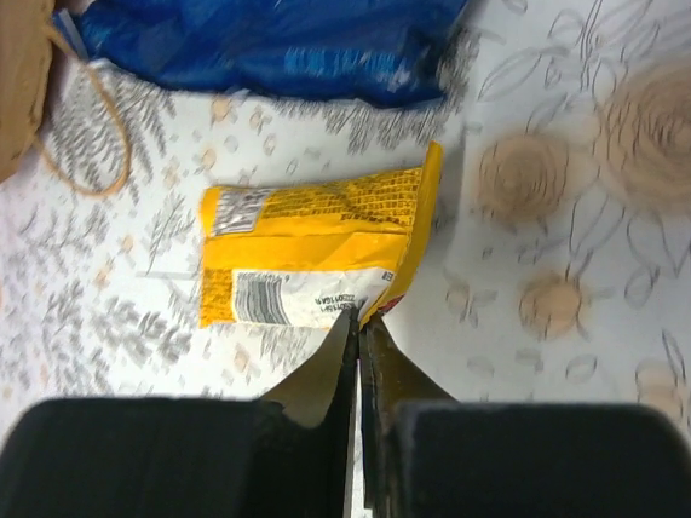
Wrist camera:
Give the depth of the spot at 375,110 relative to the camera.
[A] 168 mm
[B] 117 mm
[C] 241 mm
A
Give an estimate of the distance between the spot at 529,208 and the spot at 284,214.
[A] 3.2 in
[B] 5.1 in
A
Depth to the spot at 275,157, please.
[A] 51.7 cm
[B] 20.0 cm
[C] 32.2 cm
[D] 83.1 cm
B
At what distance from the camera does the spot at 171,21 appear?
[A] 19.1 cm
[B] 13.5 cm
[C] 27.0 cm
A
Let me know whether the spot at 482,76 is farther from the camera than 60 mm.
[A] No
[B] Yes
B
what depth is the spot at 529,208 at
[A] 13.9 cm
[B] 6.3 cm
A
